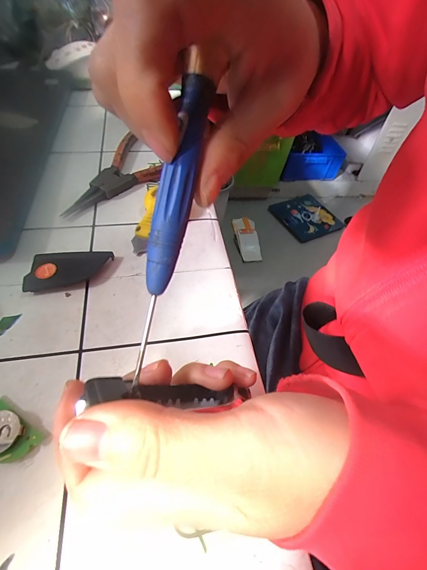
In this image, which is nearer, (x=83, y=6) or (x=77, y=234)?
(x=77, y=234)

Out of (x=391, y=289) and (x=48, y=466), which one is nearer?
(x=48, y=466)

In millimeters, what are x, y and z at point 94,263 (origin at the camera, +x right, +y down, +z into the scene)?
(-85, -15, 211)

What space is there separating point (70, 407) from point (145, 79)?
11.4 cm

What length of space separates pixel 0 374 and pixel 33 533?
0.079m

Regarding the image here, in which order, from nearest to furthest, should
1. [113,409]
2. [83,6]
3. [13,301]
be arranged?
1. [113,409]
2. [13,301]
3. [83,6]

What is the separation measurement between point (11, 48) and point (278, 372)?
558mm

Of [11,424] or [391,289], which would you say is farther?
[391,289]

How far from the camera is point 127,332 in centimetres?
18.6

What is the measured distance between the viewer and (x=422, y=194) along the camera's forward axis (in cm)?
14.8

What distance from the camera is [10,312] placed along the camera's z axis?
0.616 feet

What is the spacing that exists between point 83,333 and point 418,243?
7.63 inches

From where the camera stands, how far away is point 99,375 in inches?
6.62

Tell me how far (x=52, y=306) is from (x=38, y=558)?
126 mm

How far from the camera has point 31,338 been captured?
17.8 cm

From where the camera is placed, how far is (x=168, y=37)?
0.247 feet

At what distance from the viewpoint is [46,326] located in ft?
0.604

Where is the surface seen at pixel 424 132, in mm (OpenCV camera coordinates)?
(115, -83, 161)

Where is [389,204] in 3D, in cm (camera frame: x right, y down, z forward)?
(10.3, -4.7, 17.4)

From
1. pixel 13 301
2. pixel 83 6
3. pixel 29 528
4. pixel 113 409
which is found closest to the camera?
pixel 113 409

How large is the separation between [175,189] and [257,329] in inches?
10.73

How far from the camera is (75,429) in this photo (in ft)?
0.272

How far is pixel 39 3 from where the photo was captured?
1.336ft
